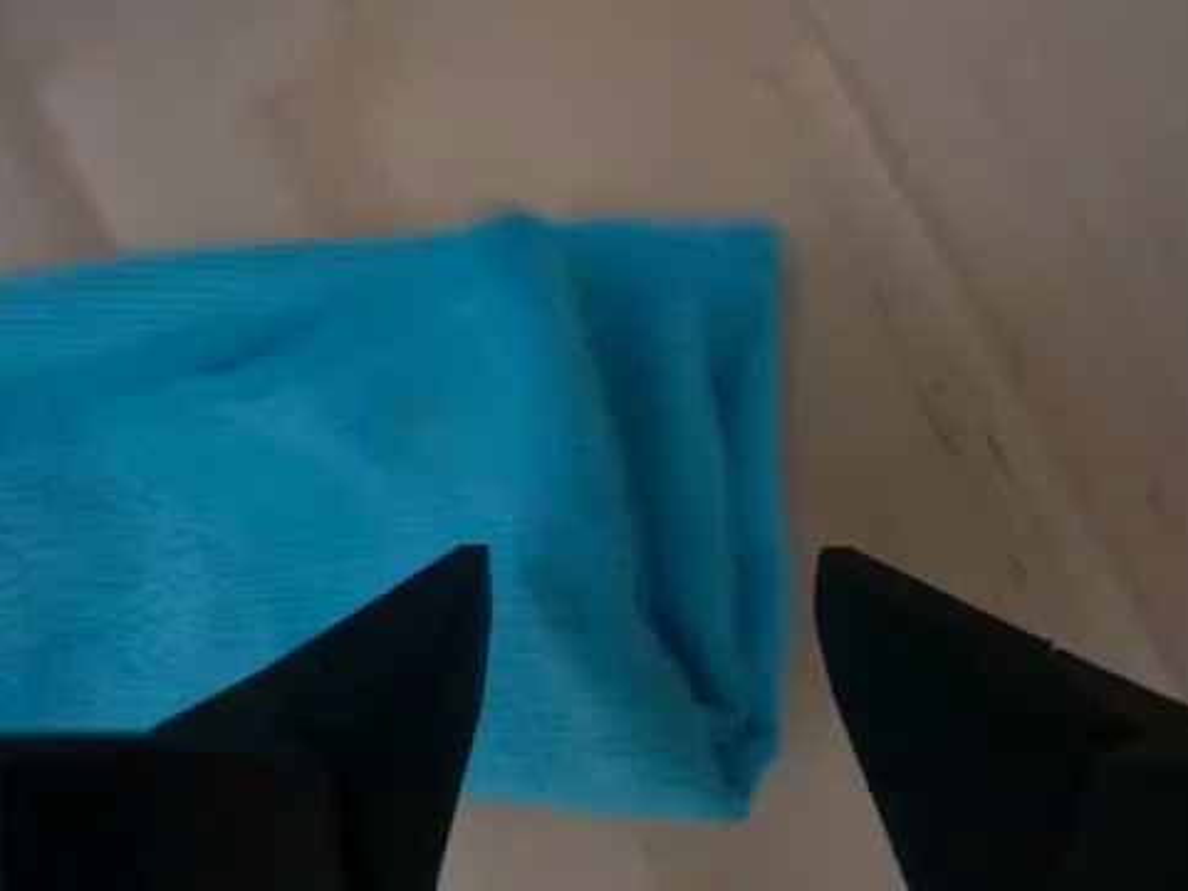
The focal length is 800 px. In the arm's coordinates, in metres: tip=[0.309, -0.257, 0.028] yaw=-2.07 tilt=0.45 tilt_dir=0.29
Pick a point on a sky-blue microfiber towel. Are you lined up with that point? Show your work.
Sky-blue microfiber towel: pixel (159, 449)
Where the gripper would land: (706, 563)
Offset right in the picture ~ -0.104 m
Offset up in the picture ~ 0.019 m
Picture right, in the arm's axes = (cos(yaw), sin(yaw)) = (cos(-2.07), sin(-2.07)) = (-0.479, -0.878)
Picture up, in the arm's axes = (-sin(yaw), cos(yaw)) = (0.878, -0.479)
Move = offset right * picture right + offset up * picture up = -0.104 * (-0.479, -0.878) + 0.019 * (0.878, -0.479) = (0.066, 0.082) m
Target = tip + move = (0.309, -0.257) + (0.066, 0.082) = (0.375, -0.175) m
Length of the move = sqrt(0.066**2 + 0.082**2) = 0.105 m
Lined up (within 0.02 m)? 0.105 >= 0.02, so no
